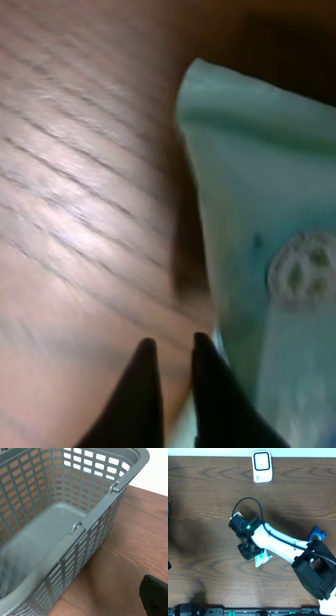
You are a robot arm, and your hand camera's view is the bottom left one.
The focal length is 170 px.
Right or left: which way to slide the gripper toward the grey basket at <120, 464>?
Right.
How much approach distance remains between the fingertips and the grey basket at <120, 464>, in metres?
0.333 m.
